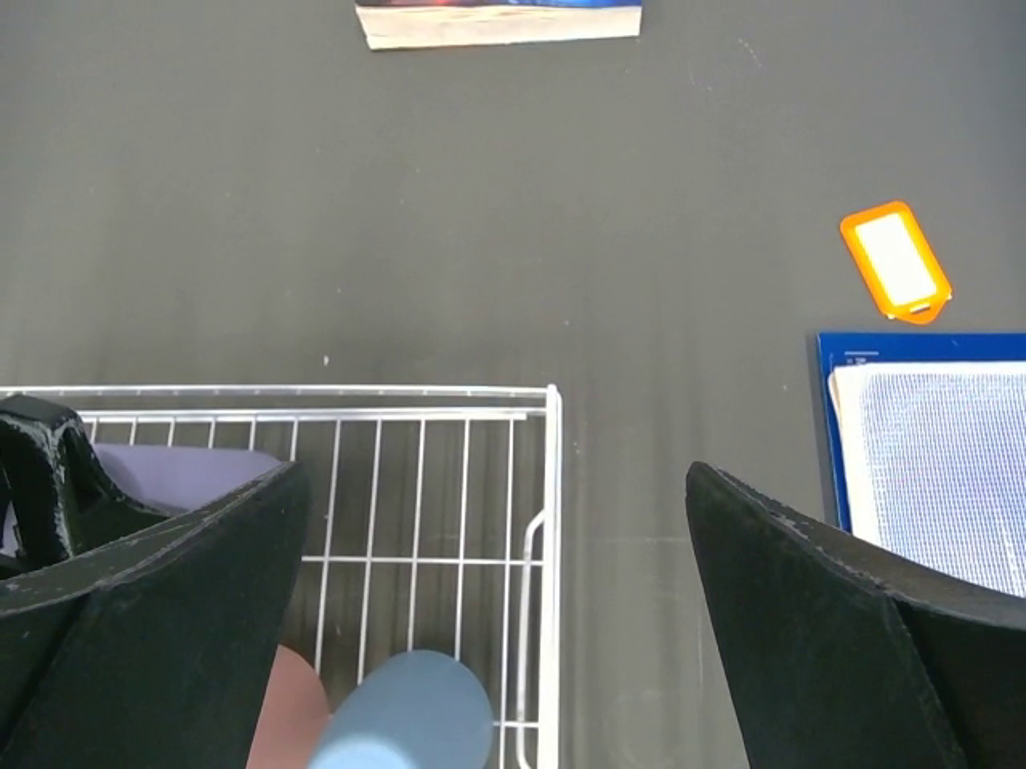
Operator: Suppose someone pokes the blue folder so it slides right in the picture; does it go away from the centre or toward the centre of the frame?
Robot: Away from the centre
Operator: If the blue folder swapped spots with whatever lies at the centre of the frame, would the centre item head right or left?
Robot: Right
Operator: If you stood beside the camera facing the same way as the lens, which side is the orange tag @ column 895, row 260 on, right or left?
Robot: Right
